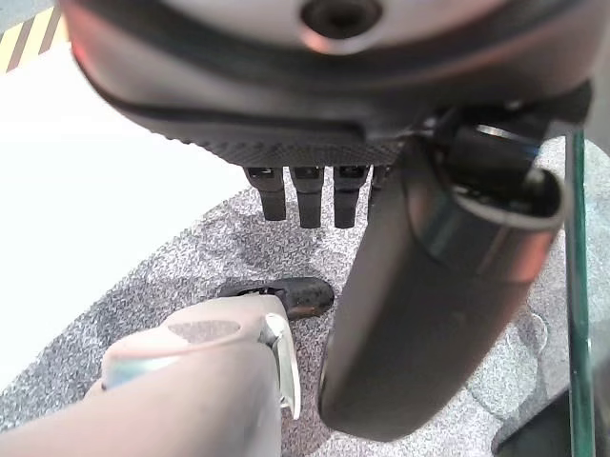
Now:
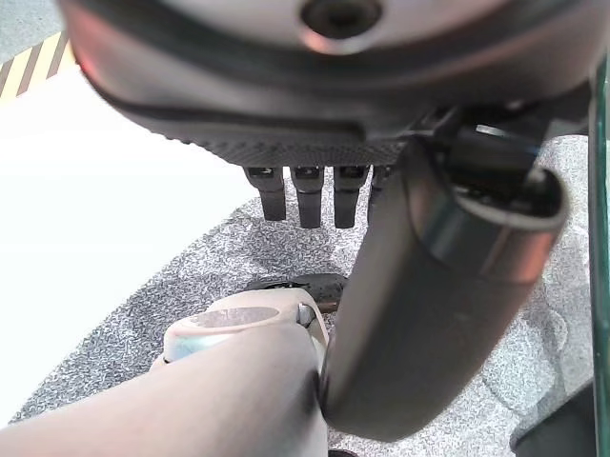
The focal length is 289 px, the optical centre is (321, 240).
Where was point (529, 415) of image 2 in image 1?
[510, 419]
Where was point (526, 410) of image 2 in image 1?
[508, 414]
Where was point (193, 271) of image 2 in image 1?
[163, 276]
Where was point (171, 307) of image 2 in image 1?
[138, 314]
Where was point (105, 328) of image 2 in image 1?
[67, 337]
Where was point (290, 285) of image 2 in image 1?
[265, 290]
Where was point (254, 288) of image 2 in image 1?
[226, 294]
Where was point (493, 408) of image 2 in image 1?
[474, 413]
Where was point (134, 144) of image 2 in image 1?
[100, 140]
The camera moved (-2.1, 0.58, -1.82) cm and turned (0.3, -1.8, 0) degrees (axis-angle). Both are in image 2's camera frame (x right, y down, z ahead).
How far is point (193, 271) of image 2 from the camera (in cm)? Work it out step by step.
Same point in image 1: (163, 276)
Lens distortion: small
With the camera's turn undone = (163, 276) rotated by (-0.3, 1.8, 0) degrees = (174, 277)
Parallax in x = 174 − 193 = -19 px
Pixels from centre = 174 − 321 = -147 px
Depth = (focal length × move right − pixels from centre × move ahead) / parallax = (289 × (-2.1) − (-147) × (-1.82)) / (-19) = (-606.9 − 267.54) / (-19) = -874.44 / (-19) = 46.0 cm
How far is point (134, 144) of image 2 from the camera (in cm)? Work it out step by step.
Same point in image 1: (100, 140)
Lens distortion: small
With the camera's turn undone = (100, 140) rotated by (-0.3, 1.8, 0) degrees = (114, 144)
Parallax in x = 114 − 134 = -20 px
Pixels from centre = 114 − 321 = -207 px
Depth = (focal length × move right − pixels from centre × move ahead) / parallax = (289 × (-2.1) − (-207) × (-1.82)) / (-20) = (-606.9 − 376.74) / (-20) = -983.64 / (-20) = 49.2 cm
